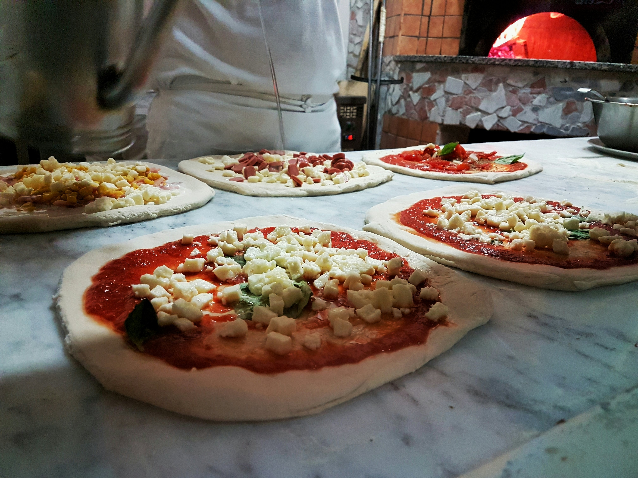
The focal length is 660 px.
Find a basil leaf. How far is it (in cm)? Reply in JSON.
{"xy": [142, 324], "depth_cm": 46.2}
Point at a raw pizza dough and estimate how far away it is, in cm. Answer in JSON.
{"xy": [240, 381], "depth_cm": 42.7}
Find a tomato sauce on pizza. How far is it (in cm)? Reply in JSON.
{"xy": [247, 347], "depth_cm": 46.4}
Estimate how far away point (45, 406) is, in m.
0.416
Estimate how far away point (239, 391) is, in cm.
41.9
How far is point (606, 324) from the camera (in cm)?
53.9
